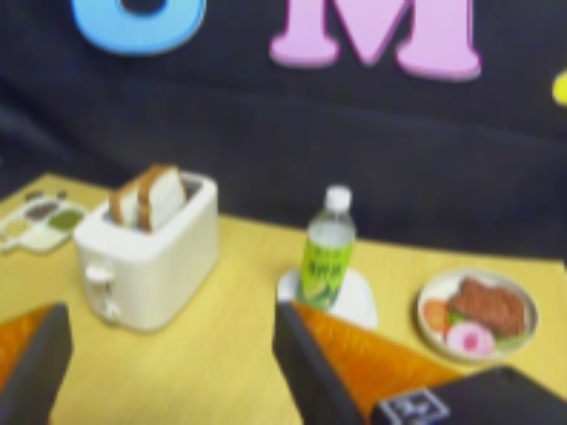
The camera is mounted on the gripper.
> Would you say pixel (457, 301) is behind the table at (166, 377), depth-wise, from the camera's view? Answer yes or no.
yes
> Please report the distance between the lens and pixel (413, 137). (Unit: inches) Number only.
26.7
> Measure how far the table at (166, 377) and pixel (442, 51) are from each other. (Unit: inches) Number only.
25.7
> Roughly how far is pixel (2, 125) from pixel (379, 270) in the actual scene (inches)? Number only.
35.9
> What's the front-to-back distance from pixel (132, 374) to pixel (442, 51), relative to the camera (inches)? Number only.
5.0
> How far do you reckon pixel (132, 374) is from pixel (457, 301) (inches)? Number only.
17.7
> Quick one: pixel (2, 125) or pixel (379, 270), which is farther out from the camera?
pixel (2, 125)
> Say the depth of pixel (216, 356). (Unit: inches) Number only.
19.8
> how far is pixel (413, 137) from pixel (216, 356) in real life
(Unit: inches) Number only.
19.2
